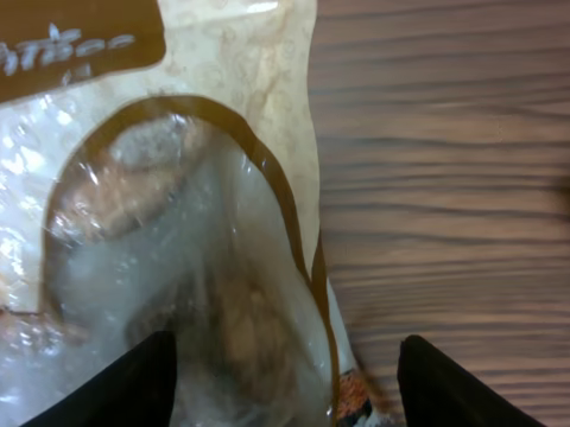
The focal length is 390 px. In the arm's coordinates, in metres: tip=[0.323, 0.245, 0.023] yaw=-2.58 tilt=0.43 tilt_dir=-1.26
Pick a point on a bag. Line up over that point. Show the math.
Bag: at (116, 166)
Spot straight below the gripper: (281, 322)
Offset right in the image ~ -0.050 m
Offset up in the image ~ 0.048 m
Image right, in the arm's axes = (cos(yaw), sin(yaw)) = (cos(-2.58), sin(-2.58)) = (-0.846, -0.533)
Image up, in the arm's axes = (-sin(yaw), cos(yaw)) = (0.533, -0.846)
Move = offset right * image right + offset up * image up = -0.050 * (-0.846, -0.533) + 0.048 * (0.533, -0.846) = (0.068, -0.014) m
New position = tip + move = (0.323, 0.245) + (0.068, -0.014) = (0.391, 0.231) m
Length of the move = sqrt(0.068**2 + (-0.014)**2) = 0.069 m
Already lined up (within 0.02 m)? 0.069 >= 0.02, so no
